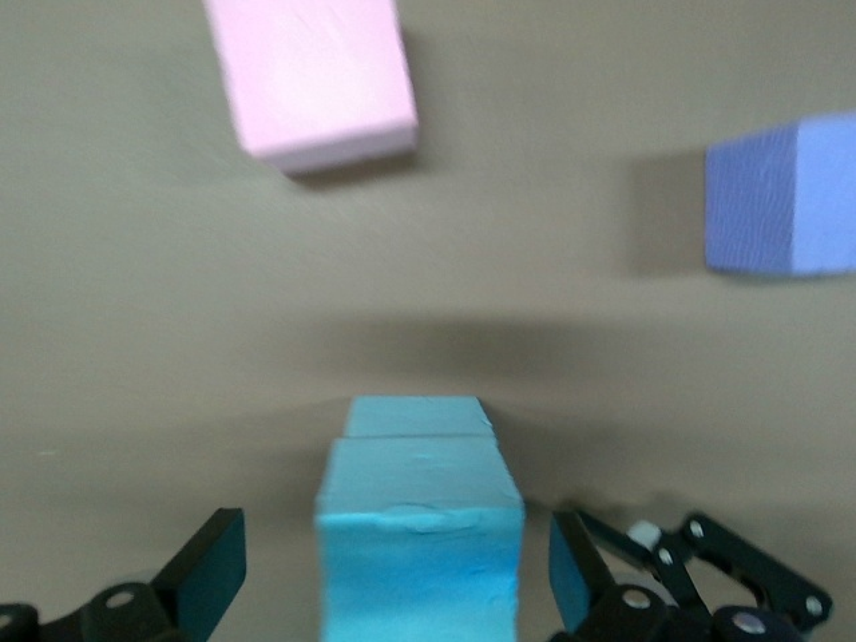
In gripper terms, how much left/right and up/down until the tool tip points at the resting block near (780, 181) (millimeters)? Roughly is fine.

right by 150 millimeters and up by 116 millimeters

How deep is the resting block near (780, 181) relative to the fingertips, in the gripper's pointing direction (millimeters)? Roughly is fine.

about 52 millimeters

